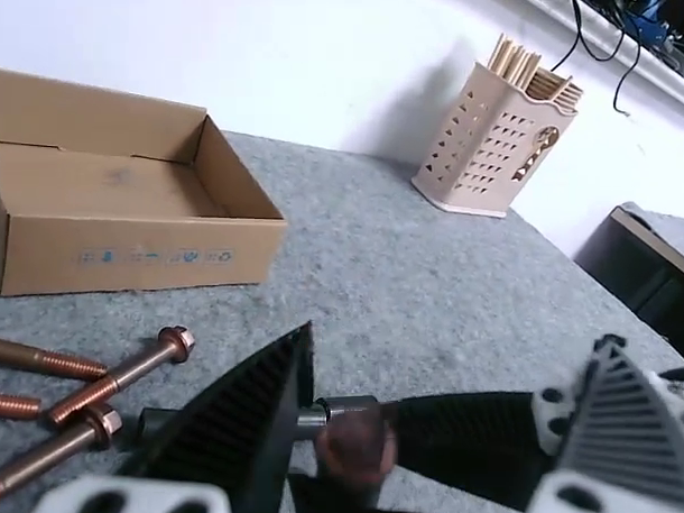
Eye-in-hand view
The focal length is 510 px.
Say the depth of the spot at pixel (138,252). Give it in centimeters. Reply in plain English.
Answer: The estimated depth of the spot at pixel (138,252) from the camera is 27.2 centimeters.
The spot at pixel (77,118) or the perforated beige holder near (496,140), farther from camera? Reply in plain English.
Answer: In terms of distance to the camera, between the spot at pixel (77,118) and the perforated beige holder near (496,140) the larger belongs to the perforated beige holder near (496,140).
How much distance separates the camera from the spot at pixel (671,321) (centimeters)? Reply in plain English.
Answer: From the lens, the spot at pixel (671,321) is about 119.2 centimeters away.
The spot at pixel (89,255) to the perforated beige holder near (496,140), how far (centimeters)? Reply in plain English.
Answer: Measured in 3D, the distance from the spot at pixel (89,255) to the perforated beige holder near (496,140) is 46.8 centimeters.
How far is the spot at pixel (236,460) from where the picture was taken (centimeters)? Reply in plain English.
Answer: The spot at pixel (236,460) is at a depth of 8.6 centimeters.
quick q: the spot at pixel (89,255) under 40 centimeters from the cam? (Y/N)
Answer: Y.
